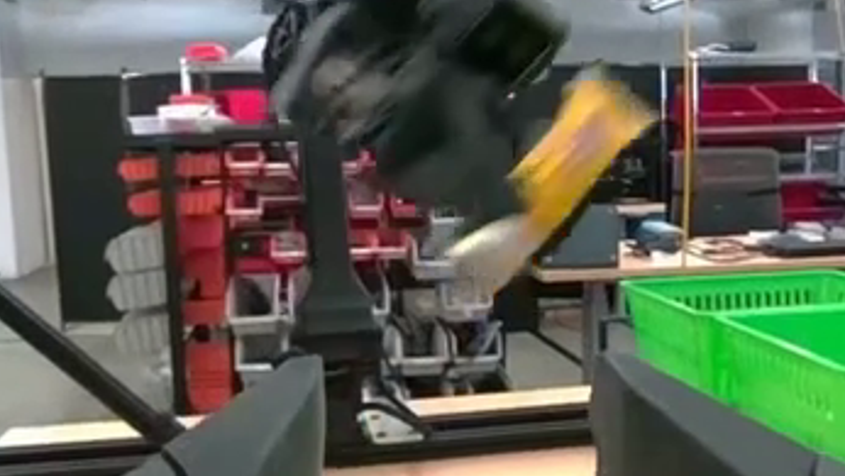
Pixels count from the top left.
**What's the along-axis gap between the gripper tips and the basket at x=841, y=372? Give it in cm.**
18.1 centimeters

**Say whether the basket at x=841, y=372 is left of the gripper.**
no

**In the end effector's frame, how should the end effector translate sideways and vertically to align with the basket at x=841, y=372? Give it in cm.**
right by 17.2 centimeters; down by 10.1 centimeters

